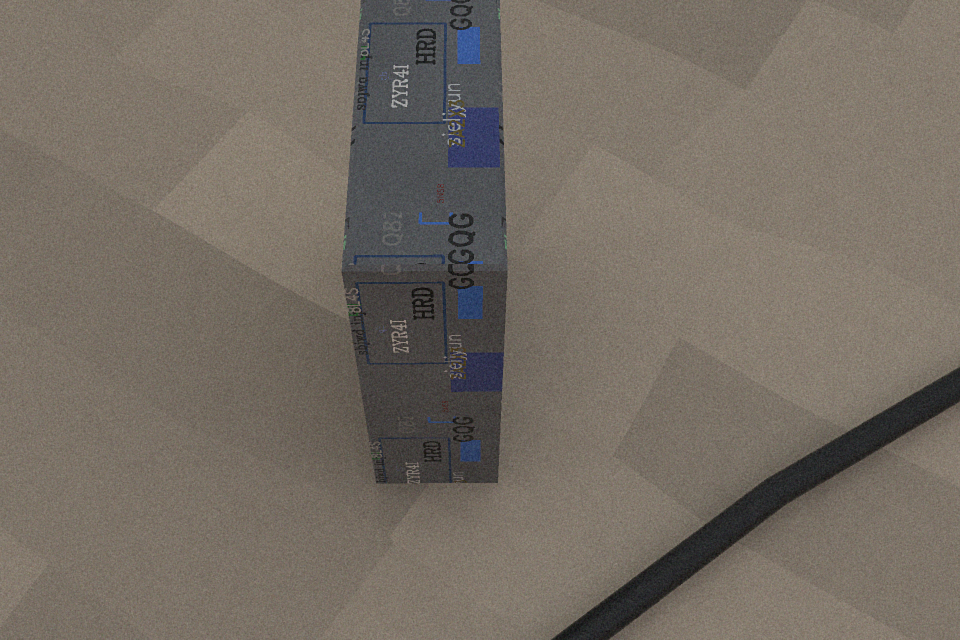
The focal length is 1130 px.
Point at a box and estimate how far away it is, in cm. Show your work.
Pixel: (428, 238)
Opposite edges: (344, 242), (506, 242)
Span in the image = 506 − 344 = 162 px
Actual span ≈ 2.6 cm
Depth = focal length × actual span / span in the image = 1130 × 2.6 / 162 = 18.1 cm
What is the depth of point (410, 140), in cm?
19.6
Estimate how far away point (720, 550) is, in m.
0.235
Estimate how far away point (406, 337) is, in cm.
19.8
